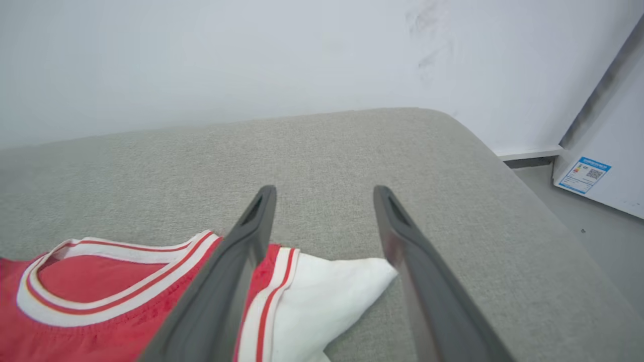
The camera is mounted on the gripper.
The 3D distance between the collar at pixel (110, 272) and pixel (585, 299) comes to 0.385 m.
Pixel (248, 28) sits 0.479 m from the camera.
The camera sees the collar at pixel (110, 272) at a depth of 0.187 m.
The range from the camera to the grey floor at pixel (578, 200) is 0.695 m.
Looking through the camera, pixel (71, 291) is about 0.172 m away.
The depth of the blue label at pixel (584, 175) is 0.669 m.
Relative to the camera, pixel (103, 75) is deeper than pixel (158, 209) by 0.244 m.
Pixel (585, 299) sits 0.188 m from the camera.
